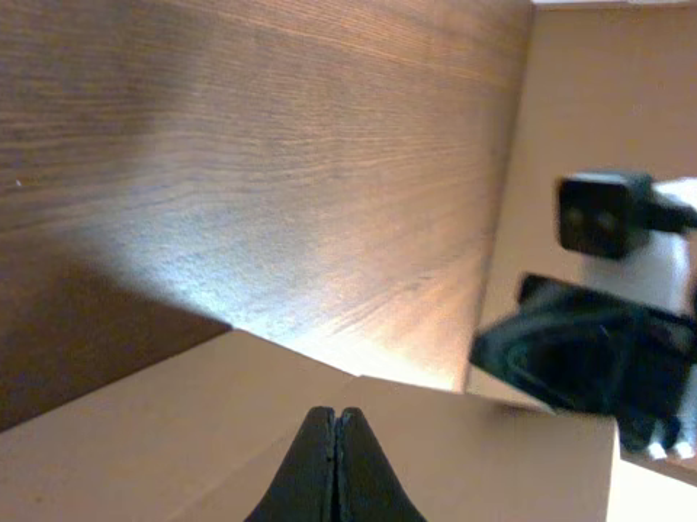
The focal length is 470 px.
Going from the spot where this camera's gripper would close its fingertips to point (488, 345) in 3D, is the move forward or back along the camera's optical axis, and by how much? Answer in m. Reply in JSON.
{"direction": "forward", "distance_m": 0.115}

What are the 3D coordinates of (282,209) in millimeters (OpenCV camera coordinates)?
(-49, -38, 348)

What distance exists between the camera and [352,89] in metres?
0.393

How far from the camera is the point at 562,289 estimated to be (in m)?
0.249

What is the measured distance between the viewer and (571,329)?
22.1 centimetres

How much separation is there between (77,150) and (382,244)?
13.44 inches

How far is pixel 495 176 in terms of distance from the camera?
87.1 centimetres

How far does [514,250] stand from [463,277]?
0.729 ft

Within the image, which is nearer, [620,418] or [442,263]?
[620,418]

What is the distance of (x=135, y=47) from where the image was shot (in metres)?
0.223

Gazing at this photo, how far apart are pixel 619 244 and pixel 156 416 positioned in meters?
0.244

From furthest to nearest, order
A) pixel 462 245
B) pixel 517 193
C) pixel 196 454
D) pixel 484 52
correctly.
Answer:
pixel 517 193
pixel 462 245
pixel 484 52
pixel 196 454

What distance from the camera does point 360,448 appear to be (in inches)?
2.87

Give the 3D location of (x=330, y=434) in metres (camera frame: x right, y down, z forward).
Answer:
(-0.003, 0.029, 0.078)

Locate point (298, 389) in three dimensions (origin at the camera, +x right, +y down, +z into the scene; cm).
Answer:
(-2.6, 6.7, 24.5)

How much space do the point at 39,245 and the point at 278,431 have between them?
133 mm

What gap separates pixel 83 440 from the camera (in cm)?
20.2

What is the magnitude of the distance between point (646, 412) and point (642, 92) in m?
0.780

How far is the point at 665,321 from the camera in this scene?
8.99 inches

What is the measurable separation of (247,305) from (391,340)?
11.57 inches

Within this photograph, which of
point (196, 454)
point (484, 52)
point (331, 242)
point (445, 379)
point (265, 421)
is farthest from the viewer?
point (445, 379)

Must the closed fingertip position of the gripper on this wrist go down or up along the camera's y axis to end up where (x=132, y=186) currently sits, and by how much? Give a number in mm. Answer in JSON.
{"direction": "up", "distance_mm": 72}

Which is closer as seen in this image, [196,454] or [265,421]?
[196,454]

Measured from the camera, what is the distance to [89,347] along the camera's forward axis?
0.236 m

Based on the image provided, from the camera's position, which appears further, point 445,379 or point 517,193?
point 517,193

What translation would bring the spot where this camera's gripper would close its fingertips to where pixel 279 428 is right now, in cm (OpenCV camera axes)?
(-2.9, 4.1, 11.4)

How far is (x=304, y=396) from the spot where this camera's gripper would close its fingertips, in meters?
0.147
